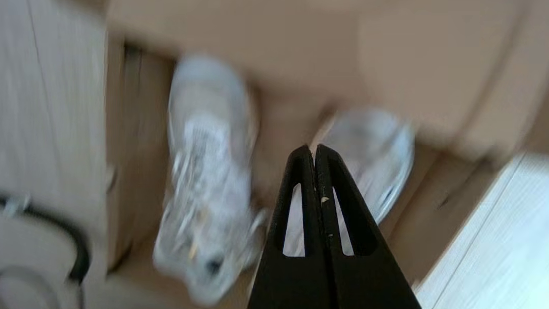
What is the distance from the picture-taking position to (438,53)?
0.750 feet

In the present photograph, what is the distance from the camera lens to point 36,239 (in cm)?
64.0

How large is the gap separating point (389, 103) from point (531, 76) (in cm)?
9.5

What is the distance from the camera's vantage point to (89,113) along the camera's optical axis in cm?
48.6

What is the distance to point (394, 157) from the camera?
343 millimetres

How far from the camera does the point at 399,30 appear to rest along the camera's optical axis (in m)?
0.232

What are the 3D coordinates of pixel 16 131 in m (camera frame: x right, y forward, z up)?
(-0.414, 0.537, 0.037)

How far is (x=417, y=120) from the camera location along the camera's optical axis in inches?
9.33

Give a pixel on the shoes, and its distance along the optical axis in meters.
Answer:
(203, 186), 0.368 meters

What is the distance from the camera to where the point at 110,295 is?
2.143 ft

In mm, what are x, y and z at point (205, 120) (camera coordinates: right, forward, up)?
(-75, 361, 36)

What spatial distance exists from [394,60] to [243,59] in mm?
112

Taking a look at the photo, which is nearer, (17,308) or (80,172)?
(80,172)

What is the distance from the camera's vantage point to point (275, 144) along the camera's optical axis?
0.424 meters

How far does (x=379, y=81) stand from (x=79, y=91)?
0.426m

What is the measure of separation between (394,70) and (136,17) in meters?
0.208

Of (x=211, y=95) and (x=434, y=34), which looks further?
(x=211, y=95)
